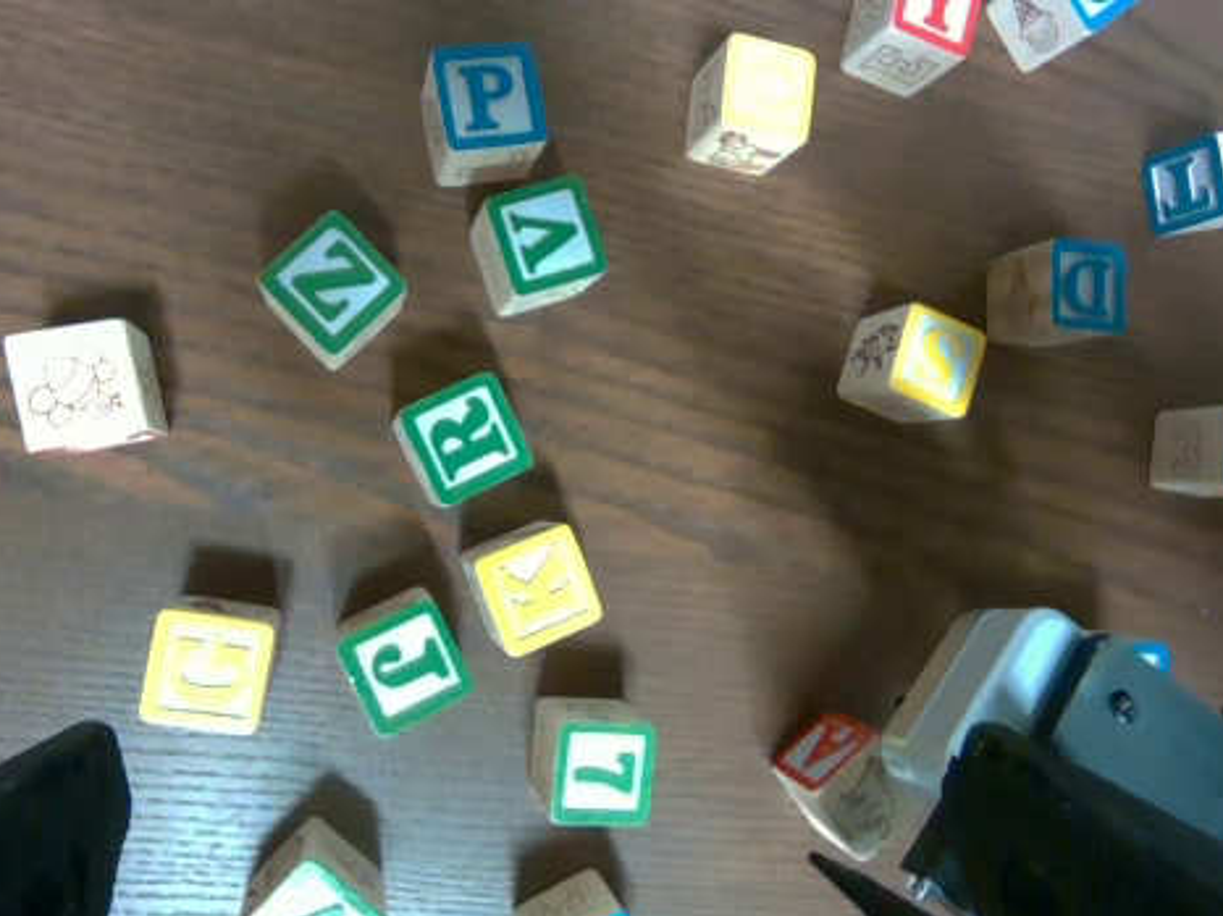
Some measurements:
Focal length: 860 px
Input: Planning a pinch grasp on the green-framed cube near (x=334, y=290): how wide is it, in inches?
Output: 1.3 inches
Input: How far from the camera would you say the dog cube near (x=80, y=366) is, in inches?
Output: 8.6 inches
